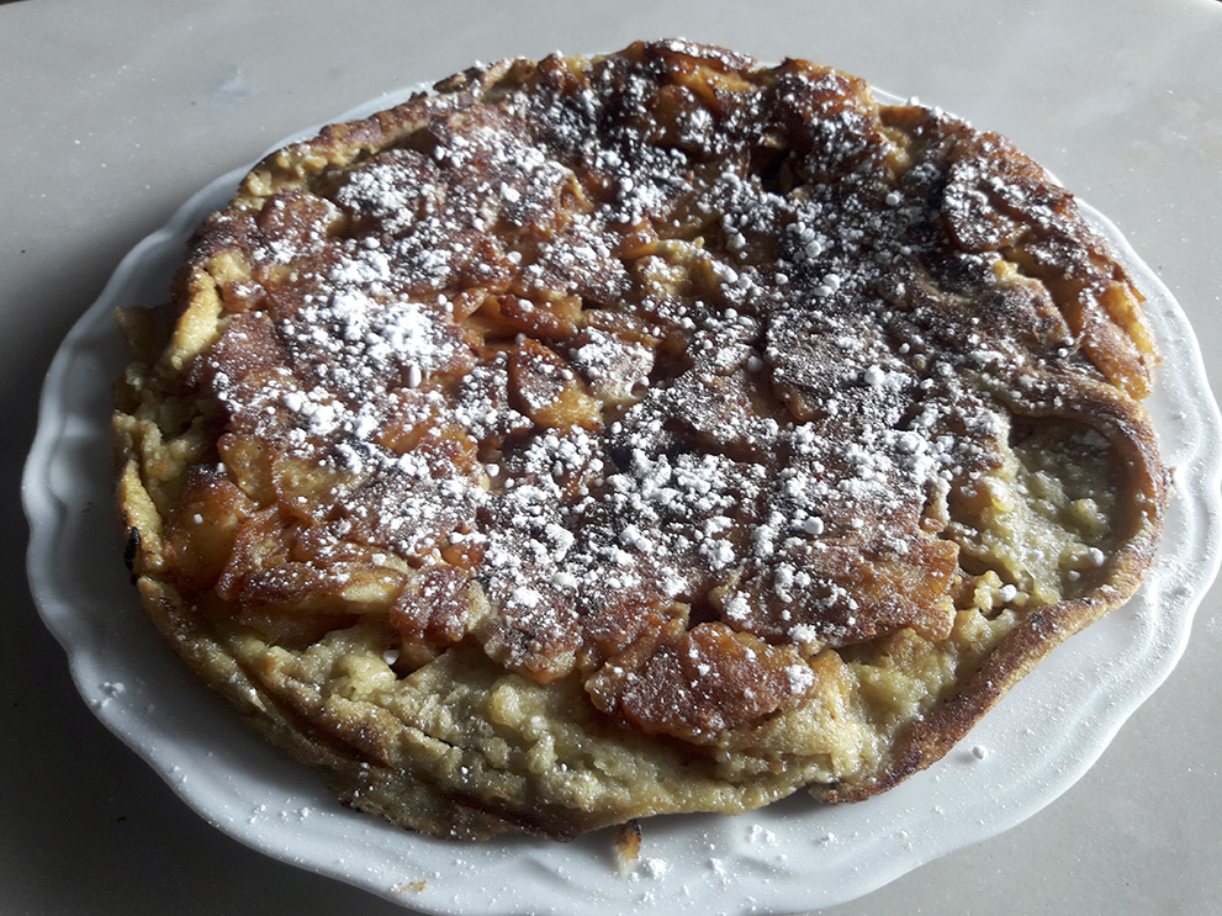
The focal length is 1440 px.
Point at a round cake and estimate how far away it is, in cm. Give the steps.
Location: (633, 440)
Edge pixels: (122, 485), (1143, 396)
Apparent size = sqrt((1143 - 122)^2 + (485 - 396)^2) = 1025 px
True size: about 24.5 cm
Distance from the camera = focal length * true size / apparent size = 1440 * 24.5 / 1025 = 34.4 cm
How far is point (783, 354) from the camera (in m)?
0.36
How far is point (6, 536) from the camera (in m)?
0.39
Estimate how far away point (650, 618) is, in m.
0.32
